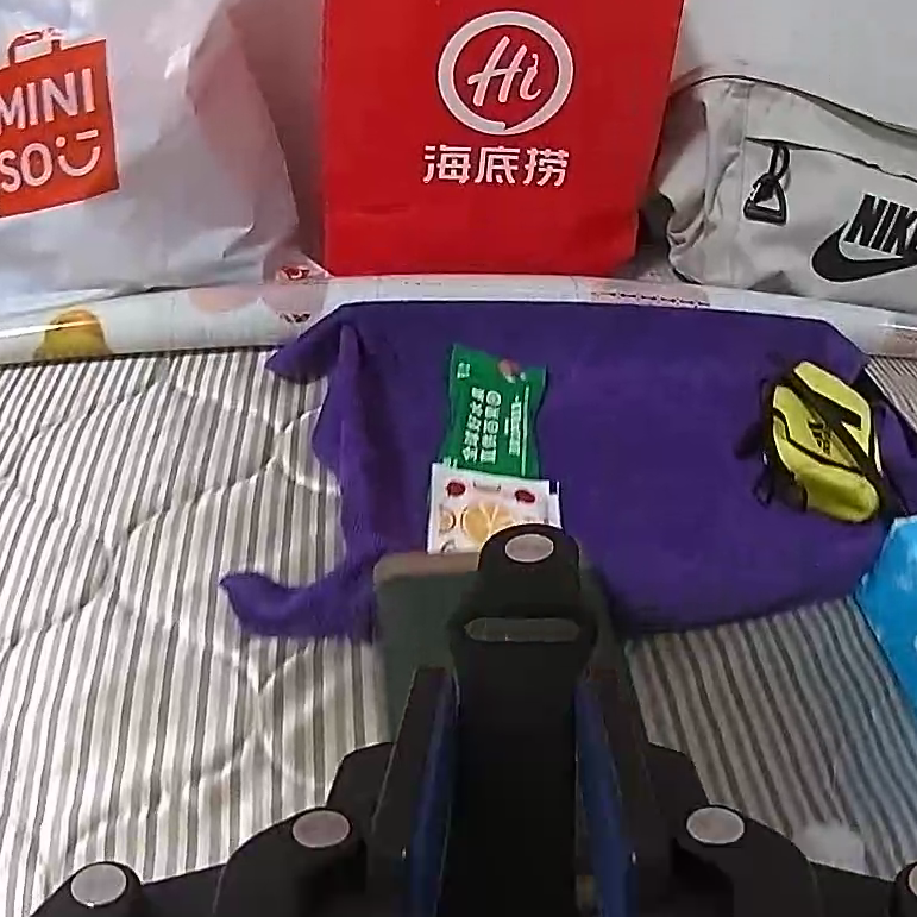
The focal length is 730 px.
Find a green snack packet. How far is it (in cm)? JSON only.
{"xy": [495, 399], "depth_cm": 40.2}
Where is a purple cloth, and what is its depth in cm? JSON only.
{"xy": [653, 399], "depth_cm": 43.2}
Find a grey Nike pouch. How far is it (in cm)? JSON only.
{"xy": [785, 189], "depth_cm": 48.0}
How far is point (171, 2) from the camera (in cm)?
29.1
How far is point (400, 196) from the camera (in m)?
0.453
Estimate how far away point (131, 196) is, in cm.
34.2
